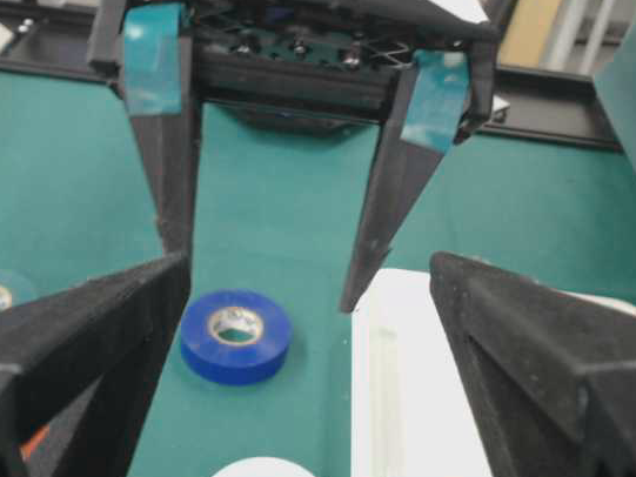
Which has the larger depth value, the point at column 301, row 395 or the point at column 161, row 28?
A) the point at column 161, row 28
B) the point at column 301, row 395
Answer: B) the point at column 301, row 395
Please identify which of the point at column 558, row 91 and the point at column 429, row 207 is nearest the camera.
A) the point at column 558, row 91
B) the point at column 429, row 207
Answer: B) the point at column 429, row 207
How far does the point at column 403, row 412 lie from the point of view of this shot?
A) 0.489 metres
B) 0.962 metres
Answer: A) 0.489 metres
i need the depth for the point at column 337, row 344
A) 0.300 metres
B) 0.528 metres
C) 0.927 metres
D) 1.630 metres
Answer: B) 0.528 metres
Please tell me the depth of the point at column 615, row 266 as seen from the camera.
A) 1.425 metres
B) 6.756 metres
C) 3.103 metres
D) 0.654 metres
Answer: D) 0.654 metres
